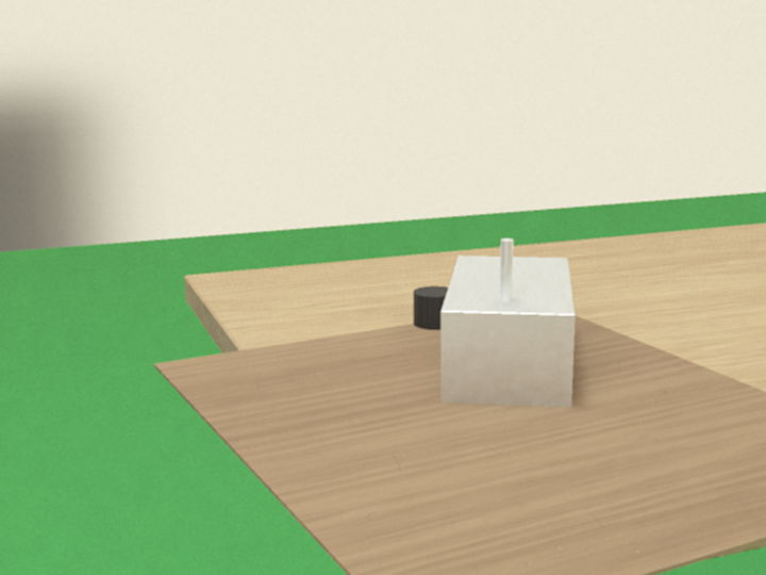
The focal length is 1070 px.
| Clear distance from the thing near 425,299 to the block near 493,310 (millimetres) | 11 |
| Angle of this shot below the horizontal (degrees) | 15 |
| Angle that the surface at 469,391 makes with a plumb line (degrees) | 0 |
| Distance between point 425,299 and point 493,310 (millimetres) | 177 |
